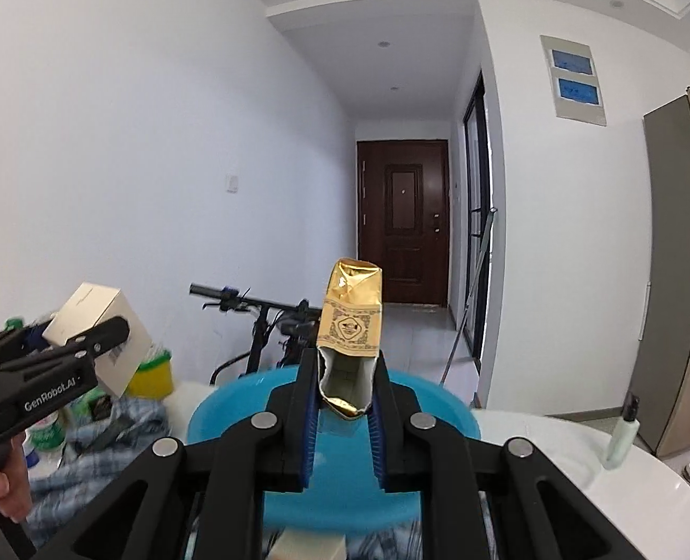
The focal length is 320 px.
**Question:** Which is farther away in this picture, the checked cloth near (x=92, y=428) or the gold packet near (x=349, y=333)?
**Answer:** checked cloth

**Question:** How far is the checked cloth near (x=92, y=428) away from the gold packet near (x=349, y=333)? Report lengths in centimetres. Leave out the unit.
**Answer:** 50

**Question:** How much distance separates the camera from the spot at pixel (x=589, y=192)? Report lengths in centimetres. Leave out the unit.
**Answer:** 122

**Question:** For this image, determine the depth of the spot at pixel (x=342, y=177). Report lengths in centimetres. Leave out the unit.
**Answer:** 338

**Question:** Estimate depth: the spot at pixel (x=204, y=122). Report lengths in centimetres. Leave out the unit.
**Answer:** 113

**Question:** Along the viewing direction, how far away is the spot at pixel (x=598, y=228)? Report lengths in centimetres. Leave out the unit.
**Answer:** 123

